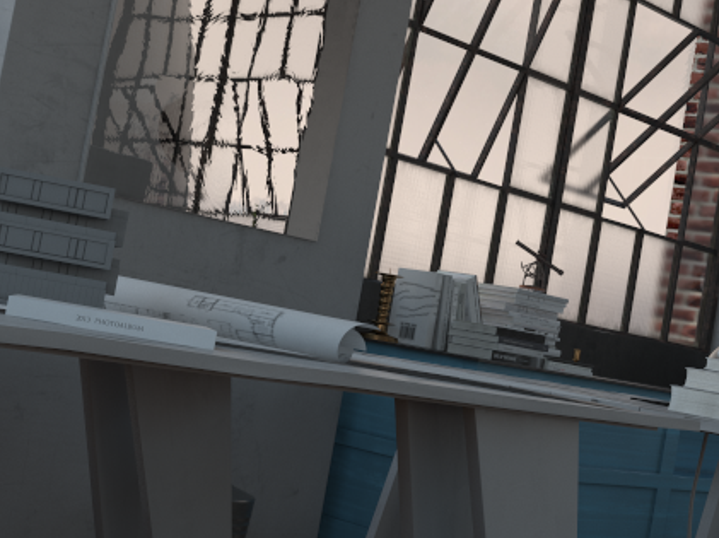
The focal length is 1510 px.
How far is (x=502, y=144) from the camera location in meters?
36.9

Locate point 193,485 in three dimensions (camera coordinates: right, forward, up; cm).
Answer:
(-29, 267, -38)

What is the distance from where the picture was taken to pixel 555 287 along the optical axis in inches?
231

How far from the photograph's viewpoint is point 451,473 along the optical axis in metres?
2.21

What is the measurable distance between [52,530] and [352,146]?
4.70ft

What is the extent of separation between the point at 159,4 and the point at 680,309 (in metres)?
3.29

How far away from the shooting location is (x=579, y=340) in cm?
576

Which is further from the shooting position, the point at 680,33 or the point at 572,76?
the point at 680,33

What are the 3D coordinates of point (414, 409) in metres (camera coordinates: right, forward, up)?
(0.08, 2.12, -0.20)

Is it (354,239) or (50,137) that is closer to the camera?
(50,137)

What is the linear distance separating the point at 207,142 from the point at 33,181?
2067 millimetres

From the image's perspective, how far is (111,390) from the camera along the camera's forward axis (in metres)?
2.71

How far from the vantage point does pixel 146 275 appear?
4078 mm

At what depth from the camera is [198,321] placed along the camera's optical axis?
2341 mm

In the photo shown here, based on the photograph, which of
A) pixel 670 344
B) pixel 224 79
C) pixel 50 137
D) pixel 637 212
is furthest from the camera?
pixel 637 212

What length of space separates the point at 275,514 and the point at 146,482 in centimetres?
194

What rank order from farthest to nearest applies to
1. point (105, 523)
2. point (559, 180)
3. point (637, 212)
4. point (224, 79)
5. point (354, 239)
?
1. point (637, 212)
2. point (559, 180)
3. point (354, 239)
4. point (224, 79)
5. point (105, 523)

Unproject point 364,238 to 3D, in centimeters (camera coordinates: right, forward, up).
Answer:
(2, 465, 9)

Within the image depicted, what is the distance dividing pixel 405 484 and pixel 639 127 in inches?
170

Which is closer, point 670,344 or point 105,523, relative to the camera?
point 105,523

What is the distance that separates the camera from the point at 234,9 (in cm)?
418

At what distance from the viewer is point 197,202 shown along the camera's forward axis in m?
4.15

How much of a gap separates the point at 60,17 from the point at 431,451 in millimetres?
2054
